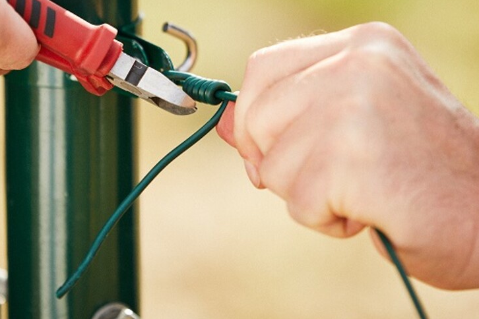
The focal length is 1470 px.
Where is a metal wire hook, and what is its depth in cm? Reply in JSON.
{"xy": [187, 42], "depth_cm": 77.3}
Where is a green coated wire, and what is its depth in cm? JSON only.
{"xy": [135, 195], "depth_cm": 66.1}
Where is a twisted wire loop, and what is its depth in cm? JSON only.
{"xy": [200, 87], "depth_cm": 66.7}
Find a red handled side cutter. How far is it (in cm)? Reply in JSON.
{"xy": [88, 49], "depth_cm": 65.8}
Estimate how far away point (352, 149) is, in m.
0.617
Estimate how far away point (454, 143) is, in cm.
64.6
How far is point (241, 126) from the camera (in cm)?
64.6
